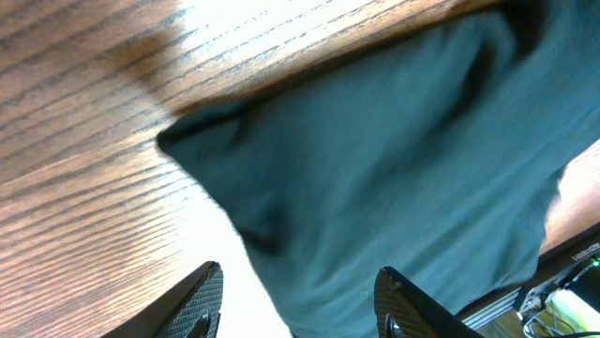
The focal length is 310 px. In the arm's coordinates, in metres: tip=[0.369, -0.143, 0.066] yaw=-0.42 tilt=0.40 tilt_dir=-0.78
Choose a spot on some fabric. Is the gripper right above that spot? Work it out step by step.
Fabric: pixel (388, 165)
Where the gripper would land: (251, 172)
Error right in the picture ≈ 0.076 m
Error up in the picture ≈ -0.012 m (measured parallel to the ground, though from here the point appears above the landing spot)
Picture right, in the arm's axes = (cos(yaw), sin(yaw)) = (cos(-0.42), sin(-0.42)) = (0.913, -0.408)
Picture up, in the arm's axes = (-sin(yaw), cos(yaw)) = (0.408, 0.913)
Move = error right × picture right + error up × picture up = 0.076 × (0.913, -0.408) + (-0.012) × (0.408, 0.913) = (0.064, -0.042) m
Goal = tip + move = (0.369, -0.143) + (0.064, -0.042) = (0.433, -0.185) m
Distance to move = √(0.064² + (-0.042)²) = 0.077 m
Lined up (within 0.02 m)? 0.077 ≥ 0.02, so no
